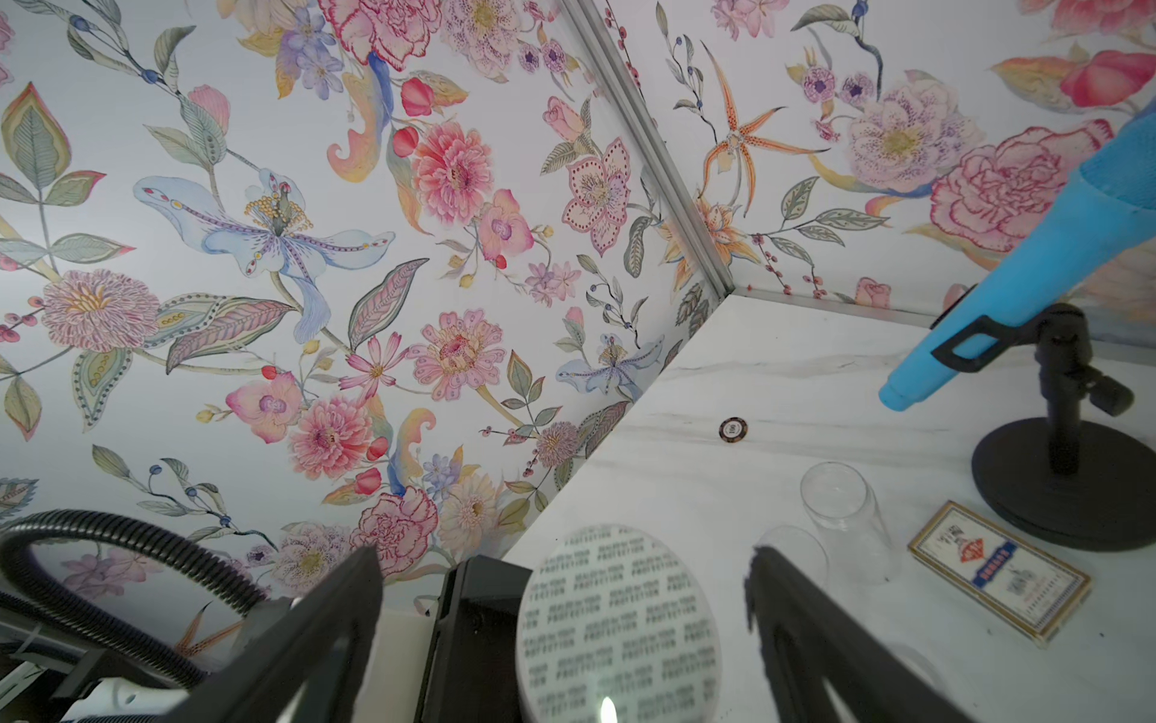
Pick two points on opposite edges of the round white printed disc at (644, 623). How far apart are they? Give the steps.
Physical size ≈ 5.4 cm
Edges: (518, 623), (714, 623)
Size in the image = 714 - 518 = 196 px
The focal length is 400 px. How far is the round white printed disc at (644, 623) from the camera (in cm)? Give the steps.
Distance from the camera = focal length * physical size / size in the image = 400 * 5.4 / 196 = 11.0 cm
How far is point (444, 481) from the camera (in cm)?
70.4
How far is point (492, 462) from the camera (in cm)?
73.7
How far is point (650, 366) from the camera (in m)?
0.842
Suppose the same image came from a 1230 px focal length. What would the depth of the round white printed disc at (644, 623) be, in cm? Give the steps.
Distance from the camera = focal length * physical size / size in the image = 1230 * 5.4 / 196 = 33.9 cm
